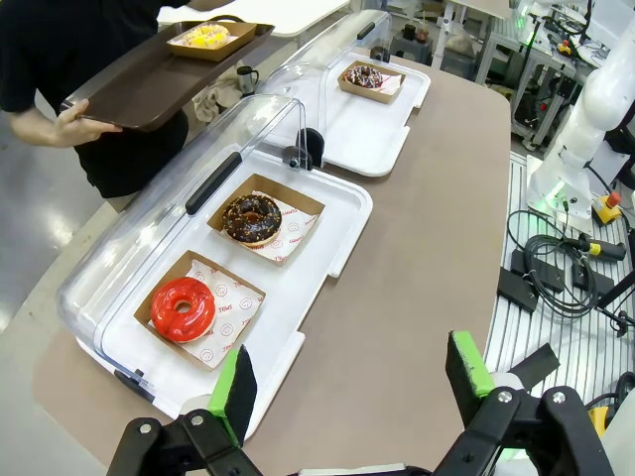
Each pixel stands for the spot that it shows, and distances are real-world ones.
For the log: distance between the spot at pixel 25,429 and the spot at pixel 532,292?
70.0 in
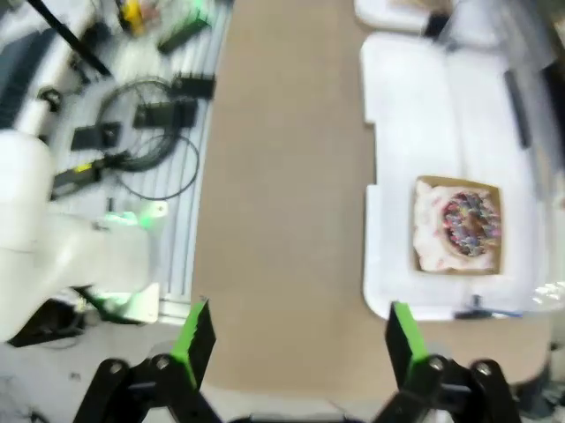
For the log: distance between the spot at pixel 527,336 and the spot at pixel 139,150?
32.7 in
